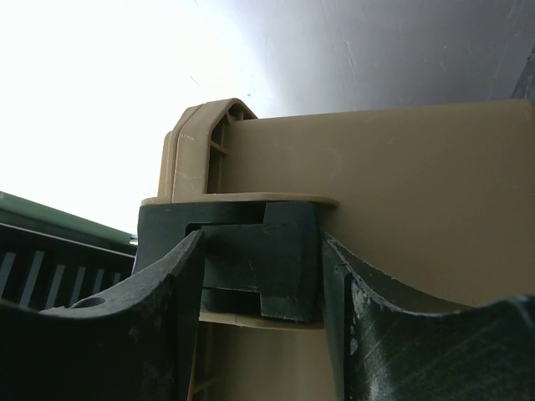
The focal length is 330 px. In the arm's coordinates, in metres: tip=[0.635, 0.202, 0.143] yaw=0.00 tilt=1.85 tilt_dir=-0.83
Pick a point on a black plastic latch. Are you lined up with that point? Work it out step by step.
Black plastic latch: at (276, 276)
Going straight down, the gripper lands at: (261, 240)
Error right in the picture ≈ -0.010 m (measured parallel to the ground, though from here the point appears right of the landing spot)
Error up in the picture ≈ 0.012 m (measured parallel to the ground, though from here the point appears below the landing spot)
Picture right, in the arm's axes = (cos(yaw), sin(yaw)) = (cos(0.00), sin(0.00)) = (1.000, 0.000)
Picture up, in the arm's axes = (-sin(yaw), cos(yaw)) = (0.000, 1.000)
Move = error right × picture right + error up × picture up = -0.010 × (1.000, 0.000) + 0.012 × (0.000, 1.000) = (-0.010, 0.012) m
Goal = tip + move = (0.635, 0.202) + (-0.010, 0.012) = (0.625, 0.214) m
Length of the move = √((-0.010)² + 0.012²) = 0.016 m
Lined up (within 0.02 m)? 0.016 < 0.02, so yes
